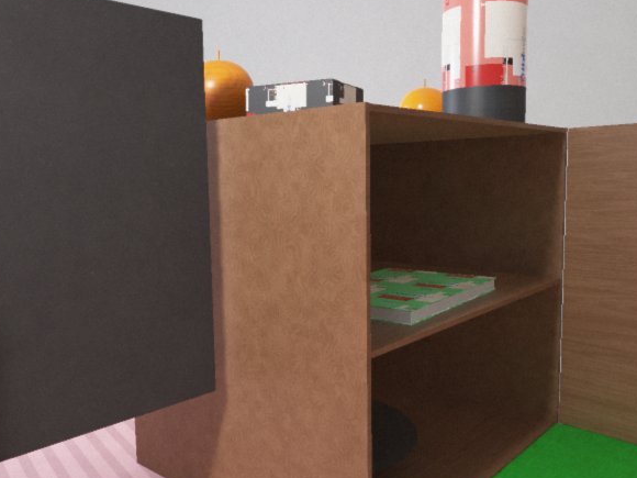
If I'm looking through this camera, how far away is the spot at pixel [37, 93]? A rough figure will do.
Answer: 0.39 m
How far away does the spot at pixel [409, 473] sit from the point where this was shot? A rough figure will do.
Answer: 0.61 m
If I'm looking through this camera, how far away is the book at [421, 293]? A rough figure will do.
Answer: 0.58 m
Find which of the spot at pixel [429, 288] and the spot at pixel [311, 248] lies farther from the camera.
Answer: the spot at pixel [429, 288]
